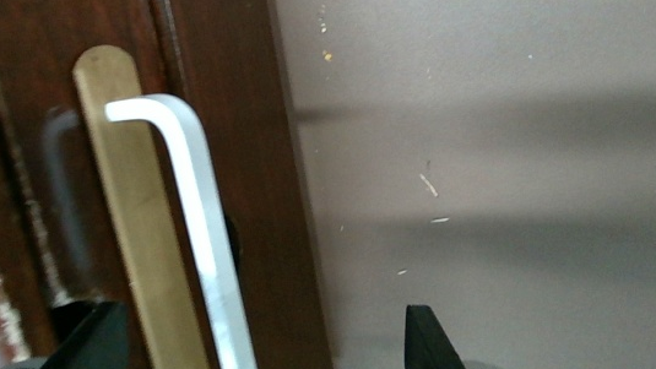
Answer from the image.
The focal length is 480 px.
What planar move lines the claw up with the white handle, no forward motion?
3.4 cm left, 7.0 cm up
